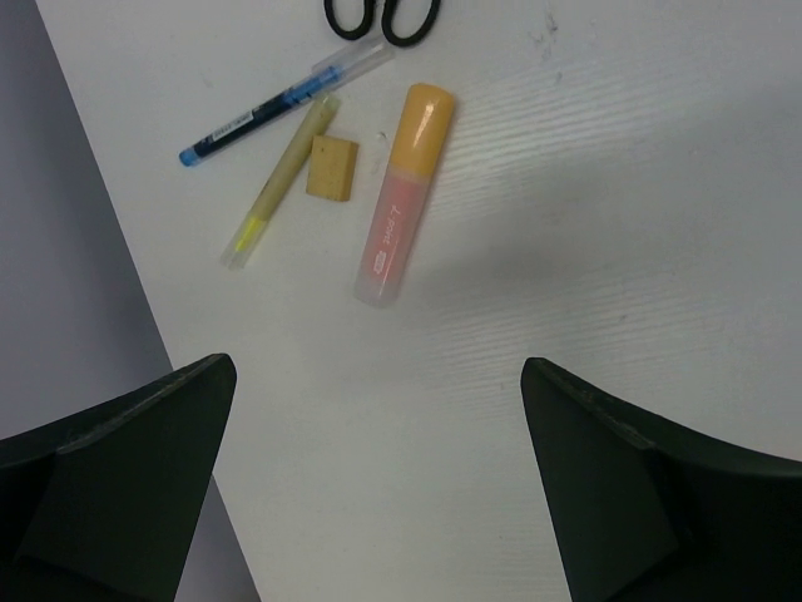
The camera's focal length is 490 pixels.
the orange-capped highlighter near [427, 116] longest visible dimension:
11.9 cm
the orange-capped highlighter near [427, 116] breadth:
2.3 cm
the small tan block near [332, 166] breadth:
2.4 cm
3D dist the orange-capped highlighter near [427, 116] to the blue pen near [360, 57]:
5.4 cm
